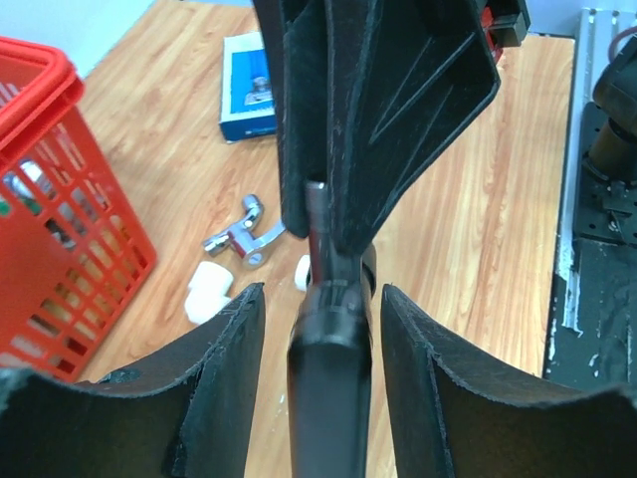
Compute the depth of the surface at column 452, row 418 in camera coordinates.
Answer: around 65 mm
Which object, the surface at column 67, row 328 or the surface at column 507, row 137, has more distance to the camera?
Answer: the surface at column 507, row 137
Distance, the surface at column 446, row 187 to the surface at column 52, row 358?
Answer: around 425 mm
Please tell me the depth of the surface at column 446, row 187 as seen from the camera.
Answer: around 486 mm
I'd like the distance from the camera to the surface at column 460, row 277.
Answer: around 425 mm
